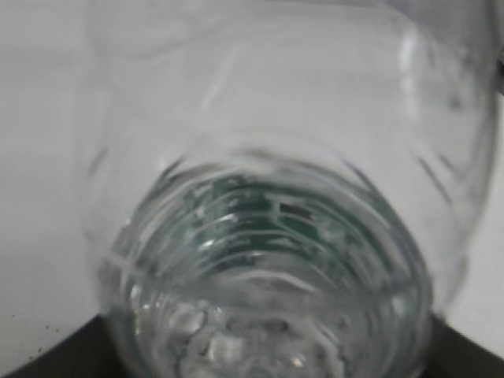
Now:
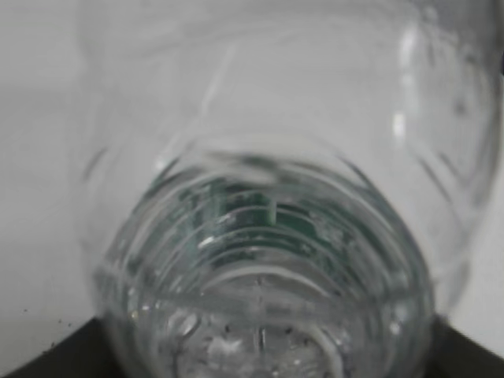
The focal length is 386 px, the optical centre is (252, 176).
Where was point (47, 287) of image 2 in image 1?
[44, 291]
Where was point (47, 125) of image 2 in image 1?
[48, 131]
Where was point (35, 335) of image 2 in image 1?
[31, 339]
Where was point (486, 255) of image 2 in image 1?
[482, 266]
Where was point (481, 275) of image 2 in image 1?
[477, 285]
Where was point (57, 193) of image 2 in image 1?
[56, 197]
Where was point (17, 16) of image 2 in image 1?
[20, 23]
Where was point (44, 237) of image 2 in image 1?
[42, 241]
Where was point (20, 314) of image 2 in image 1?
[16, 317]
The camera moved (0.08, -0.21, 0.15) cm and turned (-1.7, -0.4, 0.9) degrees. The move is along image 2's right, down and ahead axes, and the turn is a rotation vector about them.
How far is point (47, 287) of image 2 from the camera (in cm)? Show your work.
Match in image 1: (44, 291)
Lens distortion: small
Without the rotation = (44, 291) rotated by (1.7, 0.4, -0.9) degrees = (51, 281)
Disparity in y = 281 - 287 = -6 px, too small to triangulate
Estimated depth: about 16.3 cm
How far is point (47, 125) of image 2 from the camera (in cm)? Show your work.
Match in image 1: (48, 131)
Lens distortion: small
Without the rotation = (48, 131) rotated by (1.7, 0.4, -0.9) degrees = (50, 123)
Disparity in x = 50 - 47 = 3 px, too small to triangulate
Estimated depth: about 24.8 cm
